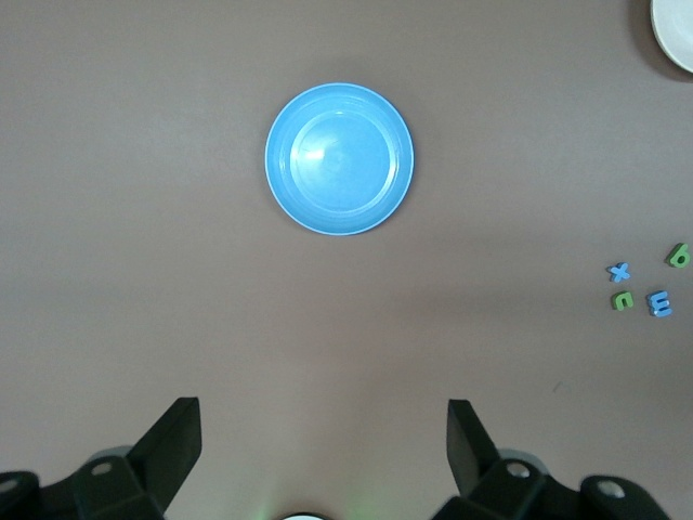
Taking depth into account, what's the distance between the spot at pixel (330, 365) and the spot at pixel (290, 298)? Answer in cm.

12.2 cm

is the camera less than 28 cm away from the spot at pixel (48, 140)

no

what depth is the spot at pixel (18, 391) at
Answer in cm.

66.3 cm

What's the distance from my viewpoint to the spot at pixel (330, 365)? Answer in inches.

25.4 in

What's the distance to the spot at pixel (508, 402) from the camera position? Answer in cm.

65.1 cm

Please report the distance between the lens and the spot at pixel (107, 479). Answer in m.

0.100 m

